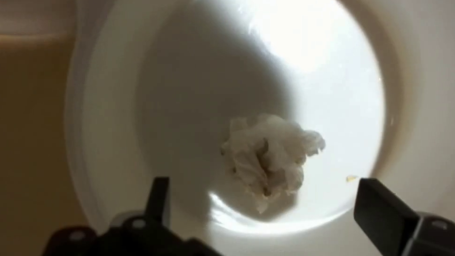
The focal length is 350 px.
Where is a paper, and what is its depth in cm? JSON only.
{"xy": [275, 153], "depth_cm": 19.7}
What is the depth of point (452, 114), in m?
0.199
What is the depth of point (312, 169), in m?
0.242
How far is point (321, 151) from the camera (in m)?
0.240
